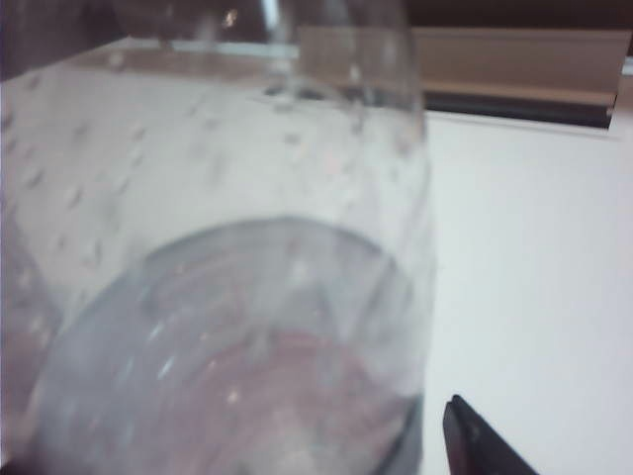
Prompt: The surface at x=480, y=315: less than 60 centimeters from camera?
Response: Yes.

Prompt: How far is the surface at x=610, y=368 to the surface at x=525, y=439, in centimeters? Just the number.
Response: 5.6

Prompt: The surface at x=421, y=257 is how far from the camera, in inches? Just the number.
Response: 11.1

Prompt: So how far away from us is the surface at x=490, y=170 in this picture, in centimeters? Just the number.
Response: 34.8

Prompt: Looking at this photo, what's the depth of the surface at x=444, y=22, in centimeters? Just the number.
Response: 50.6

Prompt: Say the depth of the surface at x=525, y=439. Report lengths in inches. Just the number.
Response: 7.1

